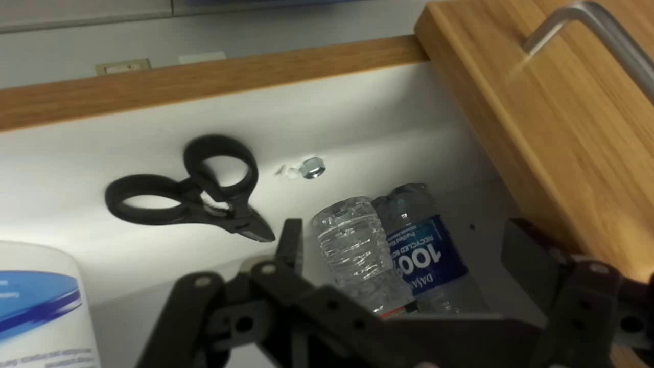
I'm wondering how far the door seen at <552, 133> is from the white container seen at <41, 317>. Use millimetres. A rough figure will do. Around 249mm.
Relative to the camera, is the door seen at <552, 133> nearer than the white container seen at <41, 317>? Yes.
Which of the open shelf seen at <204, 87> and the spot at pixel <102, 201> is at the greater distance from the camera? The spot at pixel <102, 201>.
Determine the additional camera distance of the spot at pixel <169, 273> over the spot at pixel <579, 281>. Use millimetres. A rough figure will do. Around 250mm.
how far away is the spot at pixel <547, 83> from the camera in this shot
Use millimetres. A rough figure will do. Around 166mm.
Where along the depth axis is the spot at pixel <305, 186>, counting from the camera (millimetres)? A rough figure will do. Around 277mm.
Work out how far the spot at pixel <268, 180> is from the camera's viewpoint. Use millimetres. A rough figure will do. Around 240mm.
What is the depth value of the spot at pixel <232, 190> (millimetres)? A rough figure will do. Around 219mm.
